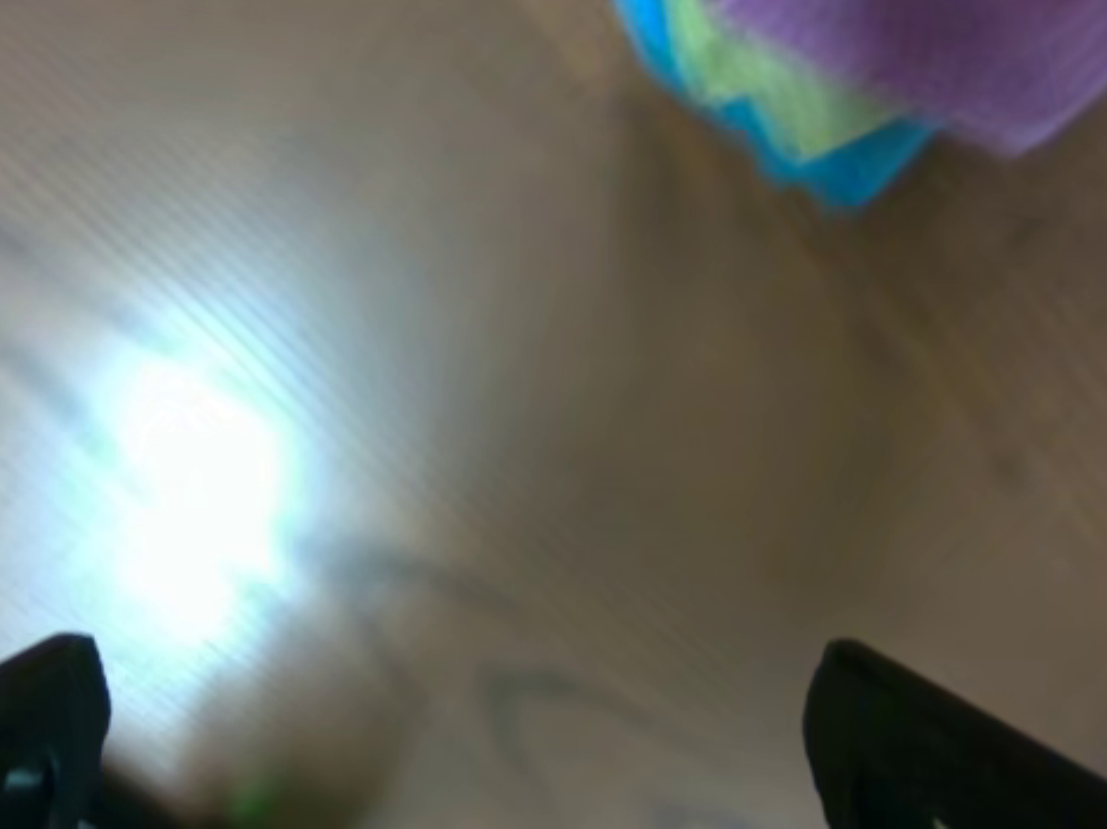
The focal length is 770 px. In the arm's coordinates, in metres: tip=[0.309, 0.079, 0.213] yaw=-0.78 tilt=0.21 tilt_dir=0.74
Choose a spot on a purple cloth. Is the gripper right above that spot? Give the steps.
Purple cloth: at (992, 53)
Going straight down, the gripper lands at: (440, 355)
Offset right in the image ~ 0.158 m
Offset up in the image ~ 0.104 m
Image right, in the arm's axes = (cos(yaw), sin(yaw)) = (cos(-0.78), sin(-0.78)) = (0.711, -0.703)
Image up, in the arm's axes = (-sin(yaw), cos(yaw)) = (0.703, 0.711)
Move = offset right * image right + offset up * image up = 0.158 * (0.711, -0.703) + 0.104 * (0.703, 0.711) = (0.185, -0.037) m
Goal = tip + move = (0.309, 0.079) + (0.185, -0.037) = (0.494, 0.042) m
Distance to move = sqrt(0.185**2 + (-0.037)**2) = 0.189 m
Lined up (within 0.02 m)? 0.189 >= 0.02, so no
